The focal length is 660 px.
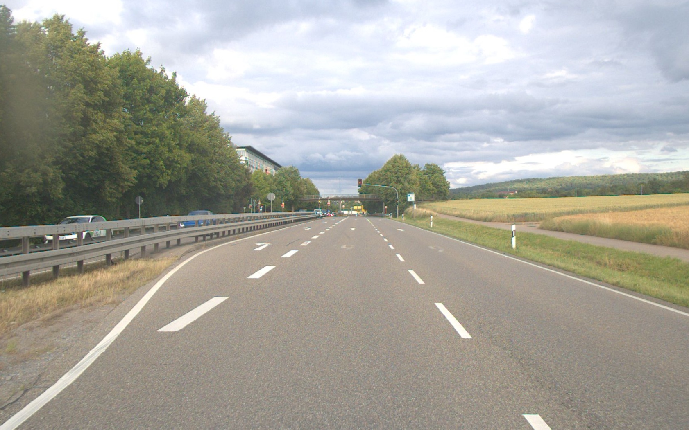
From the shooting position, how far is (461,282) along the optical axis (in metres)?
13.7

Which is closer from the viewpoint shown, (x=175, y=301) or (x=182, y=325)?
(x=182, y=325)

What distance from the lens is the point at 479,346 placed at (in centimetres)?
745

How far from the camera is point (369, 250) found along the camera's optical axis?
24.4m

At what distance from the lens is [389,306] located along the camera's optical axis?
10325 millimetres

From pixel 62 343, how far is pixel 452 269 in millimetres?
10983

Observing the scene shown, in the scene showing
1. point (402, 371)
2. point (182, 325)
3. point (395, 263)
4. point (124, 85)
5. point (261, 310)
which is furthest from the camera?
point (124, 85)

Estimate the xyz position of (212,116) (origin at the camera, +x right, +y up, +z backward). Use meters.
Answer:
(-15.64, 11.15, -78.67)

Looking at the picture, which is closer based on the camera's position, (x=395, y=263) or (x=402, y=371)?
(x=402, y=371)

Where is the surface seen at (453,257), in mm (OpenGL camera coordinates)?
(3444, -1295, -20840)

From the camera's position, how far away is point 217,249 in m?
24.1

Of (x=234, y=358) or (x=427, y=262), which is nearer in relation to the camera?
(x=234, y=358)

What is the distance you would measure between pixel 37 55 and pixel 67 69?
246 cm

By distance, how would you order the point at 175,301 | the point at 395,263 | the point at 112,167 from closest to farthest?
the point at 175,301
the point at 395,263
the point at 112,167

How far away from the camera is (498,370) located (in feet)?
20.6

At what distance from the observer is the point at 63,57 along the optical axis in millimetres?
41477

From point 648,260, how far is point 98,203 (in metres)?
38.0

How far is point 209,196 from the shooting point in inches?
3089

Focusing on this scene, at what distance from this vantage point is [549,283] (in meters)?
13.8

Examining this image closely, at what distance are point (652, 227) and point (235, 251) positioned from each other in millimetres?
21165

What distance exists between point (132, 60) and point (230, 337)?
4857cm

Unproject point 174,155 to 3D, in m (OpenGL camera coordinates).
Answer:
(-13.73, 4.55, -53.56)

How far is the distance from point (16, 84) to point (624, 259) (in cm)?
2840
